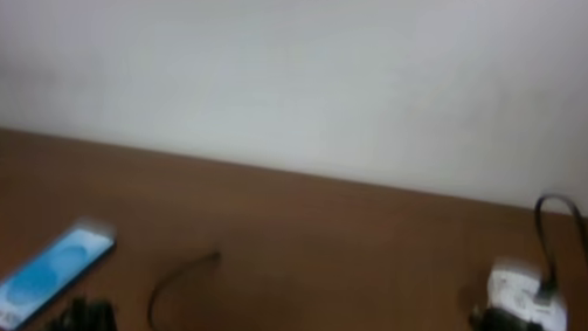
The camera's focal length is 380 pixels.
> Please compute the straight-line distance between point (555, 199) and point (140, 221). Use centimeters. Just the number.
65.8
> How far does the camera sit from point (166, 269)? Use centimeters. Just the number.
49.1
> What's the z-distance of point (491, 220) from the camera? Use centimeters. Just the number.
58.3
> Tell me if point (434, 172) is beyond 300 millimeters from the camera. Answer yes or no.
yes
